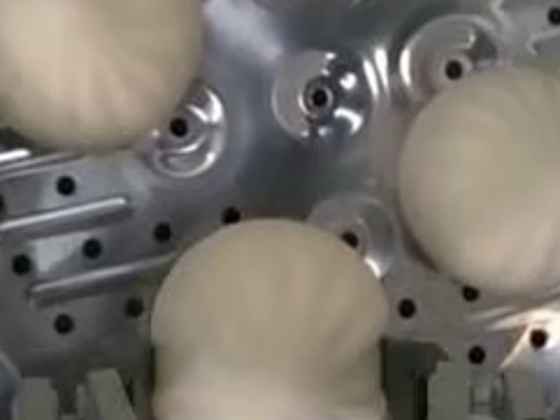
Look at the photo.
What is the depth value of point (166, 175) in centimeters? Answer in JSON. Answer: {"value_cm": 25.8}
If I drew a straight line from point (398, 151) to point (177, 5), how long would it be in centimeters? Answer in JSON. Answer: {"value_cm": 8.9}
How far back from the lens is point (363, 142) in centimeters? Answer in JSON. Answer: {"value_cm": 26.4}
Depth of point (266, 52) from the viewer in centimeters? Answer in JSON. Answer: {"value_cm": 26.2}
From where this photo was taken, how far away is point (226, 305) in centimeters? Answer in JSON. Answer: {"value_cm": 22.4}
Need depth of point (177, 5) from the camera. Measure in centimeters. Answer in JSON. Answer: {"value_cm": 22.5}
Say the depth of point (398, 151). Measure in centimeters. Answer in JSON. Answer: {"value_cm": 26.2}
